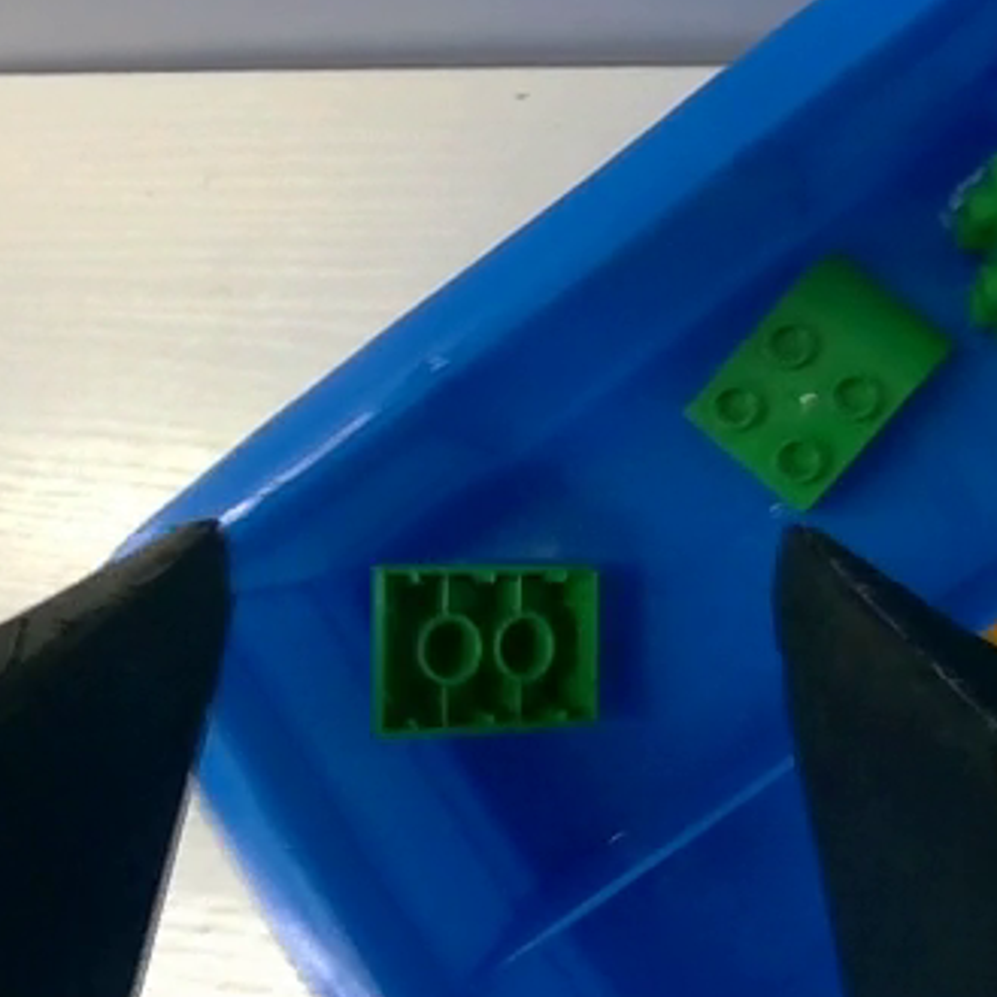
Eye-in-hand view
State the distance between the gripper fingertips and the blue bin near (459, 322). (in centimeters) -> 5.0
